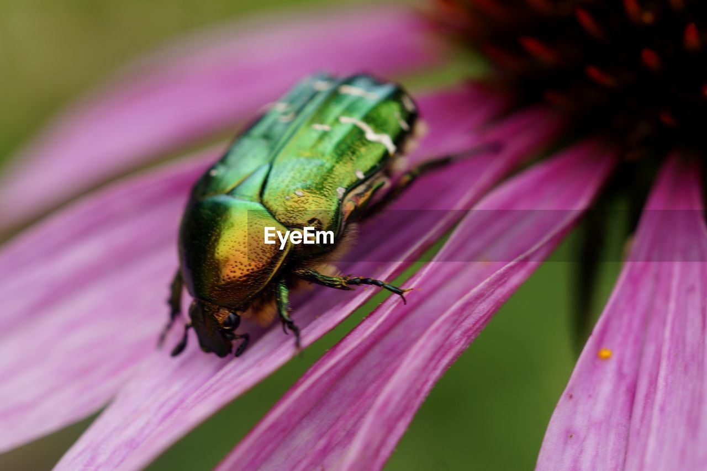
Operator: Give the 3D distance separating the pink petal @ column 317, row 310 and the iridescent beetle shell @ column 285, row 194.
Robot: 6 mm
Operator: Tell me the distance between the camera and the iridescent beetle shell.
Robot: 60 mm
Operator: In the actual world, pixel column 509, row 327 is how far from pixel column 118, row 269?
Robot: 27 mm
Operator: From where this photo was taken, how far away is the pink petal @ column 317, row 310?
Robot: 61 mm
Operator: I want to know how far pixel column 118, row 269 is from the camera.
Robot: 71 mm
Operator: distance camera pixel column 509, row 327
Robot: 84 mm
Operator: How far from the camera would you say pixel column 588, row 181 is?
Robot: 68 mm
